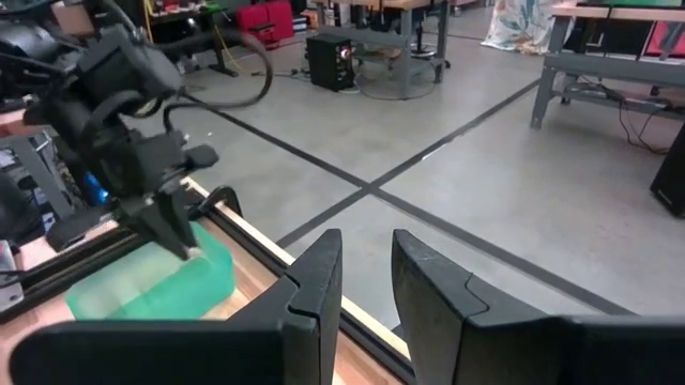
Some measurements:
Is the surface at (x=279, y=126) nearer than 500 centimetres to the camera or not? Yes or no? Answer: Yes
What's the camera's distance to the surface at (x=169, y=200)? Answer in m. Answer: 0.373 metres
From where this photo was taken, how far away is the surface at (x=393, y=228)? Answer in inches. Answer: 71.9 inches
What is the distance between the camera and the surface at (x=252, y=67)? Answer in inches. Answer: 172.6 inches
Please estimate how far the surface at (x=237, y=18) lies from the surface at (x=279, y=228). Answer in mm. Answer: 3925 millimetres
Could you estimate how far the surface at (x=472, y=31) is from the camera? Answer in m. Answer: 5.140 metres
